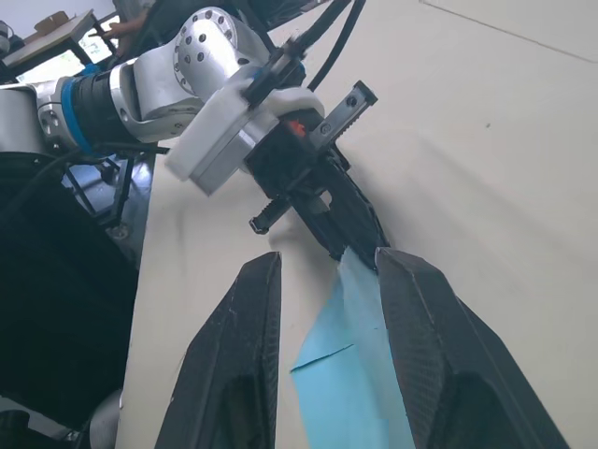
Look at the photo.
What's the distance to the raised paper at [360, 375] from the camera position in cm? Format: JSON
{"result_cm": 17.3}

depth from camera for the spot at pixel [236, 300]
Measure in cm. Format: JSON
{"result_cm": 7.2}

The spot at pixel [360, 240] — depth in cm? Format: JSON
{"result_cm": 18.7}

Which sits in front relative to the camera, the spot at pixel [428, 206] or the spot at pixel [360, 110]? Format: JSON
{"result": "spot at pixel [360, 110]"}

Determine whether the spot at pixel [430, 167] is positioned at a distance of less than 50 cm from the camera. Format: JSON
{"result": true}

quick check: the spot at pixel [206, 186] or the spot at pixel [395, 334] closer to cam? Format: JSON
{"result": "spot at pixel [395, 334]"}

